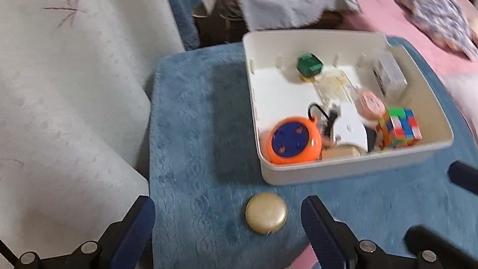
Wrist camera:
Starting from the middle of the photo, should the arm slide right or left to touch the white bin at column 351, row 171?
right

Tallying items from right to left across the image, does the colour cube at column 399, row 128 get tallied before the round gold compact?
yes

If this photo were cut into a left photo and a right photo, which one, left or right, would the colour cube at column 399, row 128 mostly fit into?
right

